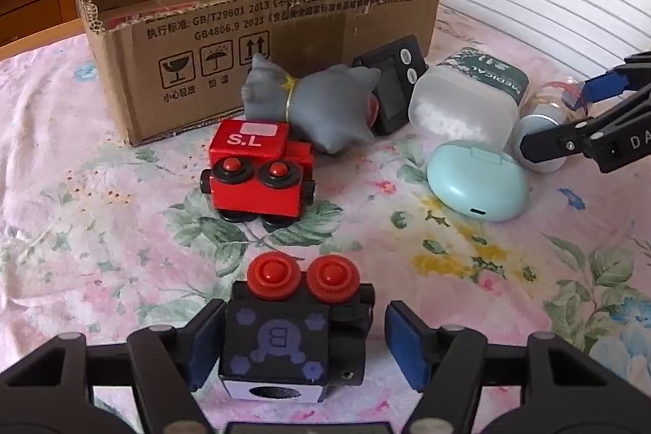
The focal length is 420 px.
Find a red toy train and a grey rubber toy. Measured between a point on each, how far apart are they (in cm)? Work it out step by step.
Red toy train: pixel (261, 173), depth: about 18.1 cm
Grey rubber toy: pixel (327, 105), depth: about 21.1 cm
Offset across the image: about 4.9 cm
Depth offset = 21.1 - 18.1 = 3.0 cm
Straight-line distance = sqrt(offset across the image^2 + depth offset^2) = sqrt(4.9^2 + 3.0^2) = 5.7 cm
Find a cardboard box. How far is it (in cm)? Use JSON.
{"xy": [317, 1], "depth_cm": 23.2}
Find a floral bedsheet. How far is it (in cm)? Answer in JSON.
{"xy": [46, 229], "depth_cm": 18.5}
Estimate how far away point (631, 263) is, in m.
0.19
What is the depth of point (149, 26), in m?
0.18
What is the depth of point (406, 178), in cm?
22.6
